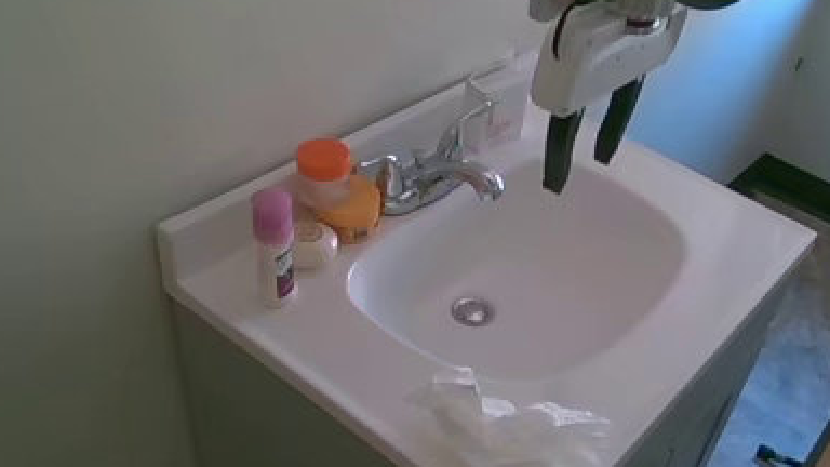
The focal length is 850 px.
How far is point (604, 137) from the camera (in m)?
0.839
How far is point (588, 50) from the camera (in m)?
0.671
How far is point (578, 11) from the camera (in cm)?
65.8
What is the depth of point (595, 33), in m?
0.665
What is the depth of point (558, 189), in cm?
79.0
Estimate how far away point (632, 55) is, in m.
0.743
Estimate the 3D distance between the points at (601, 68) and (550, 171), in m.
0.113
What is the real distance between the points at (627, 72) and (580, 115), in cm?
6.3
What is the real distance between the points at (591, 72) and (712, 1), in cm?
14.7
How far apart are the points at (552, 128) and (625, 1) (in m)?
0.126
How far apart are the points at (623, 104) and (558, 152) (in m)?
0.097
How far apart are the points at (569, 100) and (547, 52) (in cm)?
4.2
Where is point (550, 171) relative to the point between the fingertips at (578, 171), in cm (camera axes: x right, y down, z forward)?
-3.0, 0.7, -4.4
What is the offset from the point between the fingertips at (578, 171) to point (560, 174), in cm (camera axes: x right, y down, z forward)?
-2.0, 1.1, -5.1
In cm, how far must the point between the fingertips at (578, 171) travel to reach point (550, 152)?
6.6
